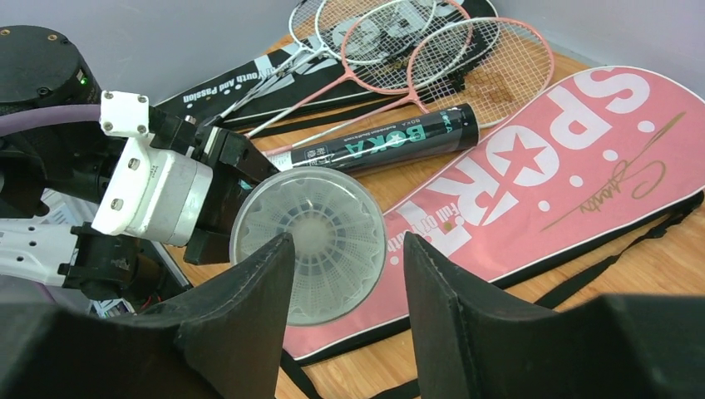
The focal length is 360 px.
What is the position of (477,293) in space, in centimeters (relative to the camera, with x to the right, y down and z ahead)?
(3.0, 2.2, 8.3)

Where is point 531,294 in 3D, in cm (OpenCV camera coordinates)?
(23.3, 12.4, 45.0)

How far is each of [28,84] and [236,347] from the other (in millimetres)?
195

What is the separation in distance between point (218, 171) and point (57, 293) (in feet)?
1.745

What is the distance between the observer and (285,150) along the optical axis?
0.593 m

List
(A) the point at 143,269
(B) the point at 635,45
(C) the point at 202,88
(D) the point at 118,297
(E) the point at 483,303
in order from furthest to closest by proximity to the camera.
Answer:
(C) the point at 202,88
(B) the point at 635,45
(A) the point at 143,269
(D) the point at 118,297
(E) the point at 483,303

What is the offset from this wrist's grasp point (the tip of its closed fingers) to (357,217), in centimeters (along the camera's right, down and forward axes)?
(1.0, -0.9, 0.6)

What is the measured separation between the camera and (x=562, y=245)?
460 mm

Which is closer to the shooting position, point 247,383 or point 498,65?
point 247,383

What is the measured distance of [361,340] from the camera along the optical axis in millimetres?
450

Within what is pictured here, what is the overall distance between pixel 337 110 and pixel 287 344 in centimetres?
39.2

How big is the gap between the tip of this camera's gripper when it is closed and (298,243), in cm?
1.8

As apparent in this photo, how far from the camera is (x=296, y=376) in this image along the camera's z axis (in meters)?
0.441

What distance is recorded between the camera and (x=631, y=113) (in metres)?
0.523

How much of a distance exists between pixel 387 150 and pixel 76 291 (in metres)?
0.529

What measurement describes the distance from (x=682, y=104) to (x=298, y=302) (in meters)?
0.642

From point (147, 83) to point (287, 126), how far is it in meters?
0.284

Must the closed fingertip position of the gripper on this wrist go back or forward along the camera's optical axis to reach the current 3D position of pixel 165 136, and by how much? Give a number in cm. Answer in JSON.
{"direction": "forward", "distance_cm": 2.0}

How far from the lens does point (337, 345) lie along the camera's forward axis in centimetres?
45.0

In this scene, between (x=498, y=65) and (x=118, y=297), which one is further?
(x=498, y=65)

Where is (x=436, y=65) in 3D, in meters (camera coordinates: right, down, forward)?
(0.152, -0.228, 0.613)

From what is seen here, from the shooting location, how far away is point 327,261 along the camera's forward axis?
159 millimetres

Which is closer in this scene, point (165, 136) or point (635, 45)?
point (165, 136)

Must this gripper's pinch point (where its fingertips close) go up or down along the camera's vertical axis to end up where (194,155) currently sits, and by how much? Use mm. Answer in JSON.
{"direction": "up", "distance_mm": 43}

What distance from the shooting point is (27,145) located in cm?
20.4

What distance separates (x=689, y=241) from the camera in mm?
449

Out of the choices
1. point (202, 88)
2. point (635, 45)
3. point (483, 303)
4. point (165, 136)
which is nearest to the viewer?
point (483, 303)
